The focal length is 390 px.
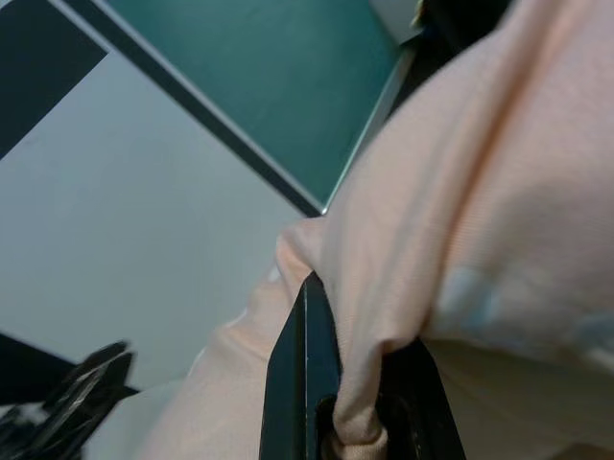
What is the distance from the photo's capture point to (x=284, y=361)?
0.072m

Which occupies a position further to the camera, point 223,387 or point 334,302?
point 223,387

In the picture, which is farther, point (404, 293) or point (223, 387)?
point (223, 387)

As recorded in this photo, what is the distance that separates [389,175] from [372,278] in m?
0.020

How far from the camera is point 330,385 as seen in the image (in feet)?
0.213

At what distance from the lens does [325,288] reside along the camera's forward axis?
0.080m

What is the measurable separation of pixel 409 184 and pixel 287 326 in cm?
3.6

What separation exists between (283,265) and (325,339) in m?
0.063

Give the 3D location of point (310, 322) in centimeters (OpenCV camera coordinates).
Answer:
(0.1, 1.7, 7.4)

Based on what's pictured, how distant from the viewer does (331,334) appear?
73 millimetres

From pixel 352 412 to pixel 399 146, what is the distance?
4.9cm

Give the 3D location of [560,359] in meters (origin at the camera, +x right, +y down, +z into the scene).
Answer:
(0.044, 0.022, 0.067)

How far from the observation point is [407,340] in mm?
63

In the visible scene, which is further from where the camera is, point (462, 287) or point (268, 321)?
point (268, 321)

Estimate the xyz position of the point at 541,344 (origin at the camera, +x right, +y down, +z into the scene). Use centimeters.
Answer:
(3.9, 1.8, 6.5)

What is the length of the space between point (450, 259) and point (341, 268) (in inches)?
0.80

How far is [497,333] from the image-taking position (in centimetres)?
6.6

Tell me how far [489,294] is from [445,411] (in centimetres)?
2.0

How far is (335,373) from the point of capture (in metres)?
0.067

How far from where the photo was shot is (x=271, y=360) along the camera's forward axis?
0.246 ft

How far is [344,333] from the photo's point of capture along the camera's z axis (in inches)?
2.73
